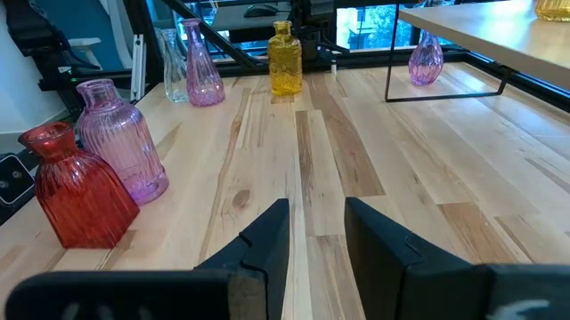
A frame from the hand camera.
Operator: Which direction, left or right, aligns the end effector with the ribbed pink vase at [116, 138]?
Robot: From what I can see, left.
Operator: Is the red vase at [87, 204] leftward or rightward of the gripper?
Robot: I'm going with left.
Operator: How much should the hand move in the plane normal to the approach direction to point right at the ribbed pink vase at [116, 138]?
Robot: Go 17.9 cm left and 2.1 cm down.
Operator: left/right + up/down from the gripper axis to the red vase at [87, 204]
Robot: Move 18.7 cm left and 6.7 cm down.
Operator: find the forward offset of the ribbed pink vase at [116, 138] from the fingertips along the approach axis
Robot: About 17.1 cm, forward only.
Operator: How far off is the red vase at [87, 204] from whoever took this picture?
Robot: Its depth is about 24.8 cm.
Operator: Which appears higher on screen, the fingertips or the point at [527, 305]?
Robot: In the image, the fingertips appear higher than the point at [527, 305].
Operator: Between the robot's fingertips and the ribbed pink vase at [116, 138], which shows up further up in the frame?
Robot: In the frame, the ribbed pink vase at [116, 138] appears further up.
